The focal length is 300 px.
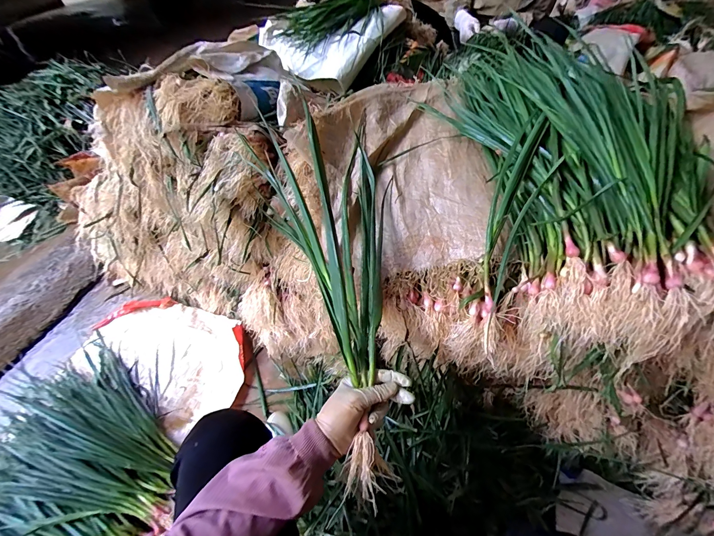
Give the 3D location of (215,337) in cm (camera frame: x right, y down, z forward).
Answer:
(-44.4, 21.7, 95.9)

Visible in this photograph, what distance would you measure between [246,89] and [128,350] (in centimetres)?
83.0

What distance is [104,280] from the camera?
1052mm

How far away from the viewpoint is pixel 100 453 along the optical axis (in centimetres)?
69.2

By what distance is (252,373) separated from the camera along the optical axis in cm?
89.1

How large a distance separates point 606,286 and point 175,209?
83.1 cm

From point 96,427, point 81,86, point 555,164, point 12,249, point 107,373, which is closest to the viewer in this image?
point 555,164

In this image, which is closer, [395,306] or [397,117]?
[395,306]

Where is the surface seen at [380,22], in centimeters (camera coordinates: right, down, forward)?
(8.3, -86.5, 107.2)

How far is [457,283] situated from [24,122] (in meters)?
1.93

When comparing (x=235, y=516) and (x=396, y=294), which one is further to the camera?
(x=396, y=294)

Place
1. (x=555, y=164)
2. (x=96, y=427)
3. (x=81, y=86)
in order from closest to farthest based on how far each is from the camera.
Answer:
(x=555, y=164) → (x=96, y=427) → (x=81, y=86)

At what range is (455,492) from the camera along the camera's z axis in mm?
591

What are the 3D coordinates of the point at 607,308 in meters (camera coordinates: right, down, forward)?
(0.313, 0.050, 0.381)

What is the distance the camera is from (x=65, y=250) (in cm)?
105.8

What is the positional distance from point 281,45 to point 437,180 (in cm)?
92.3

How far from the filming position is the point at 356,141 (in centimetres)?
61.1

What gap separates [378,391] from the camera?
397 millimetres

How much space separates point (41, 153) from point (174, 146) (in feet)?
3.87

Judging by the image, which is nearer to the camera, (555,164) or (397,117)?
(555,164)

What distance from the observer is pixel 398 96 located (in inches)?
26.39

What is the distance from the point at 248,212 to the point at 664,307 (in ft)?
2.17

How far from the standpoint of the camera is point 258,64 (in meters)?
0.81
